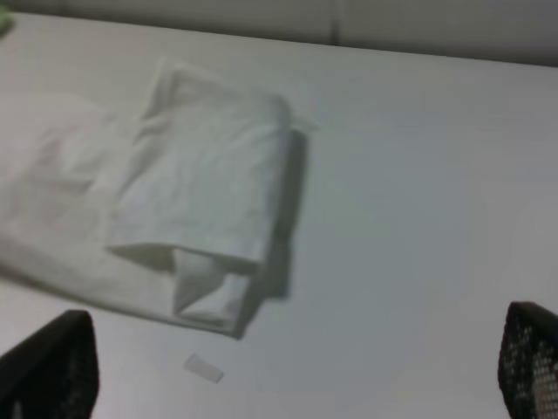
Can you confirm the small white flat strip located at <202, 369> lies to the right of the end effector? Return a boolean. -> False
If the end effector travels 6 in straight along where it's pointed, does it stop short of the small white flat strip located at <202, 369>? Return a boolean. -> True
